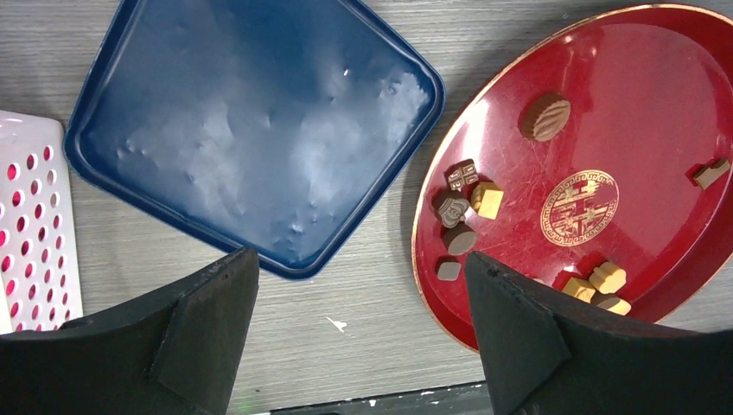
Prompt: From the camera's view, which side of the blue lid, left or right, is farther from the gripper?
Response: Left.

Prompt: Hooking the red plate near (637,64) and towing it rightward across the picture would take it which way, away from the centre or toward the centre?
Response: Away from the centre.

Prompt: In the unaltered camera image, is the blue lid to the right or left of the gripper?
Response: Left.

